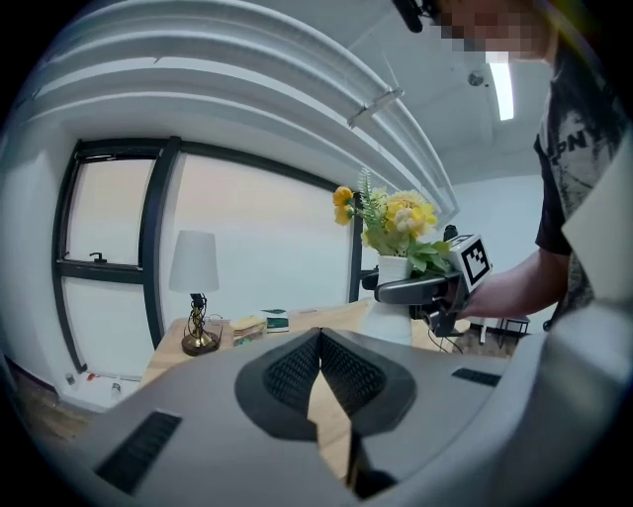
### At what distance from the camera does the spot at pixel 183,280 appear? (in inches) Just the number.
12.6

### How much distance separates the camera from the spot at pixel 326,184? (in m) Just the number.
1.304

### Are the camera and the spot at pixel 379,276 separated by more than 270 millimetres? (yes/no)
no

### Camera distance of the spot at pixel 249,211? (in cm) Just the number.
98.3

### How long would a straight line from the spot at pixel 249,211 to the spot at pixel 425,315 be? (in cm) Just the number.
109.4

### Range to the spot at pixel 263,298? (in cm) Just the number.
103.3

